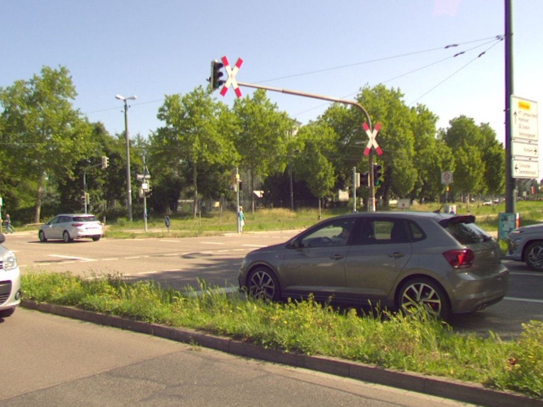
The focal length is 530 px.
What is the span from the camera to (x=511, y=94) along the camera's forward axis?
17.1 metres

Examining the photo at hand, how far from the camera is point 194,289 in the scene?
9.93 meters

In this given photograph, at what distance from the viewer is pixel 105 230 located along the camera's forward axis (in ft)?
85.5

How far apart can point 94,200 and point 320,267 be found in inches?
2034

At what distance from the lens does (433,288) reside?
673 cm

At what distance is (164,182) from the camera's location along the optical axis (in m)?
60.9

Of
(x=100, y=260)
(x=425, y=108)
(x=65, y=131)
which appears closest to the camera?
(x=100, y=260)

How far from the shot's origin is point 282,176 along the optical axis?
7612 centimetres

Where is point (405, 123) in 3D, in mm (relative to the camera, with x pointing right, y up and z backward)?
(16166, 9462, -65228)

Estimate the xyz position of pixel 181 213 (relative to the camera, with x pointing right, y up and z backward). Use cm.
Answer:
(-1058, -119, -6147)

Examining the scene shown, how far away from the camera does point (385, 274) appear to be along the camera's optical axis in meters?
6.85

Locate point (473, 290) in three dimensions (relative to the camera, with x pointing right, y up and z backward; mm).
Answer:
(2357, -992, -6308)

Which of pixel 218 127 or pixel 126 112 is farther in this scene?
pixel 218 127

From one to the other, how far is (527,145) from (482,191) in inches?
2544

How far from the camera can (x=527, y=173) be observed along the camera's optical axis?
17980mm

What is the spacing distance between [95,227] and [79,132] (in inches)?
1078

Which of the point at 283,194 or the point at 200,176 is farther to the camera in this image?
the point at 283,194

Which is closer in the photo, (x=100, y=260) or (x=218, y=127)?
(x=100, y=260)

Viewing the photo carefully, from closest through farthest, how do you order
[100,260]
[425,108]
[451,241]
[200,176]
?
[451,241]
[100,260]
[200,176]
[425,108]

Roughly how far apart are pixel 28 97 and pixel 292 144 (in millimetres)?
27898

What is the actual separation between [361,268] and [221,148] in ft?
154

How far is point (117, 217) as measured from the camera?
56.0 metres

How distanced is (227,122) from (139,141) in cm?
1570
